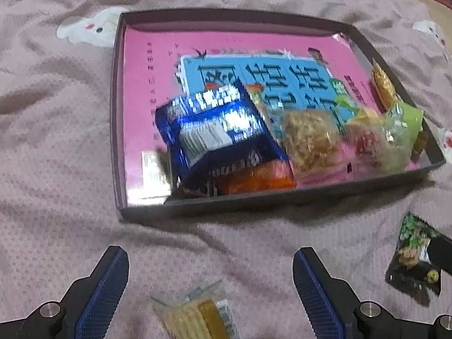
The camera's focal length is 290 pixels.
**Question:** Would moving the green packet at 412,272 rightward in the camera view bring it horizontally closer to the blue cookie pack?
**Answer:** no

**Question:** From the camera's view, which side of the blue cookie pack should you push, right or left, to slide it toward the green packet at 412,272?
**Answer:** left

